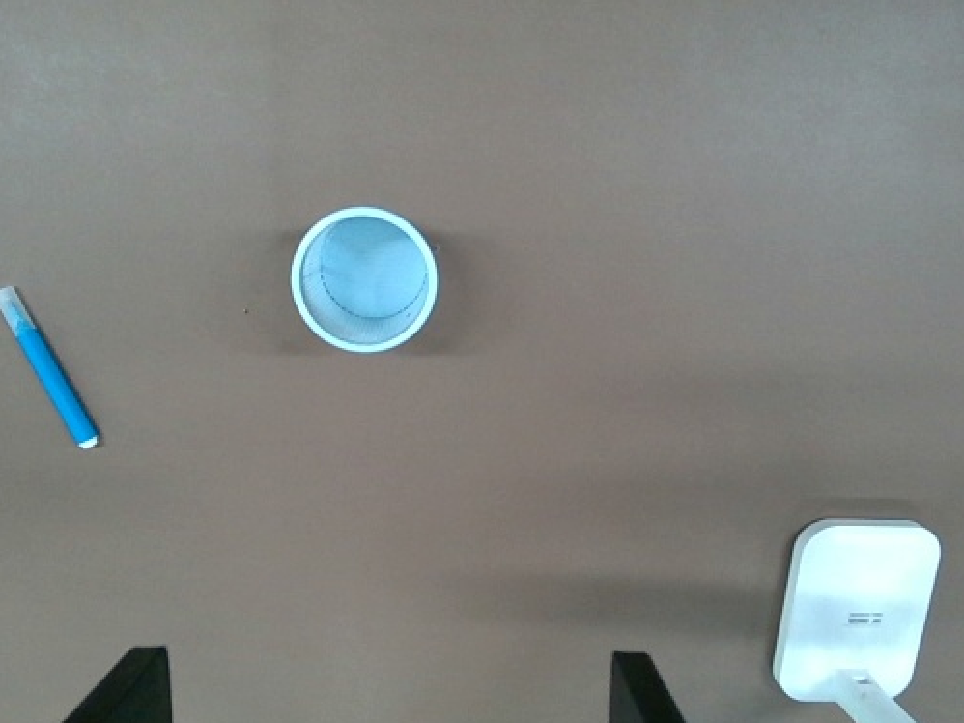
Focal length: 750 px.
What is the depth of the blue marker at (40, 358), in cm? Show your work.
Actual span ~ 13.5 cm
Endpoints: (0, 288), (92, 447)
Span in pixels = sqrt((92 - 0)**2 + (447 - 288)**2) = 184 px
Distance from the camera = focal length * actual span / span in pixels = 750 * 13.5 / 184 = 55.0 cm
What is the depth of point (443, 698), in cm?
65.4
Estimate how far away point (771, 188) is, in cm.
54.9
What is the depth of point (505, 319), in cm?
56.8
